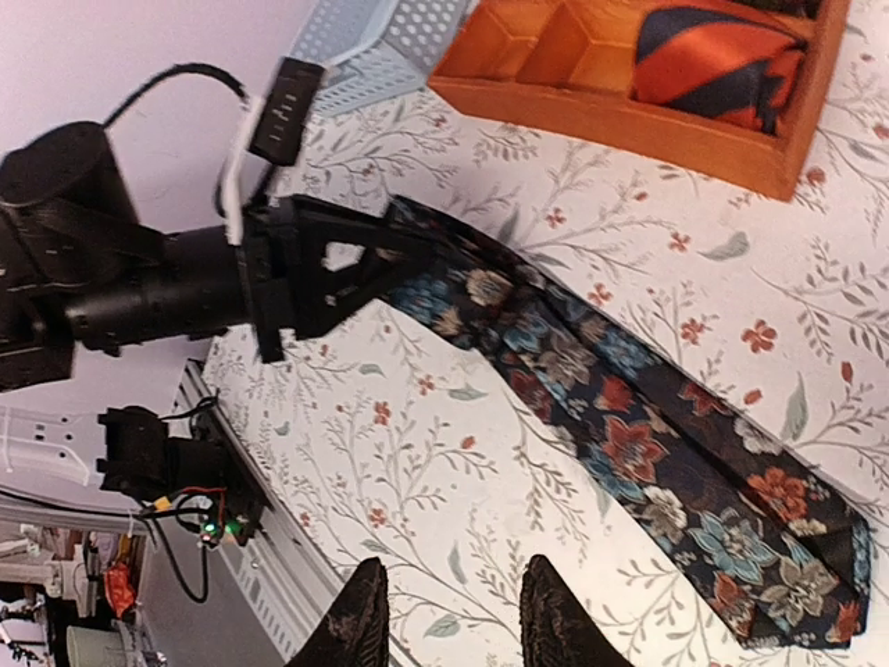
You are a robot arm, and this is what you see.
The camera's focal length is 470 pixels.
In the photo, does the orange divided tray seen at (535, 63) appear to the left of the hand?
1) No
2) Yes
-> 1
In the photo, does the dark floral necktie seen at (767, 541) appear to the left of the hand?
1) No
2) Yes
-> 1
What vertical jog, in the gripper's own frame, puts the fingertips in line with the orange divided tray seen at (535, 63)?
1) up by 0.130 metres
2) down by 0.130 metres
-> 1
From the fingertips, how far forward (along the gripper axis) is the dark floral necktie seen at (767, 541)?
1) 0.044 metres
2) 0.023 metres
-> 1
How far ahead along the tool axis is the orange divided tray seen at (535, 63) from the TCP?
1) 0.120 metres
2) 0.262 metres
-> 2
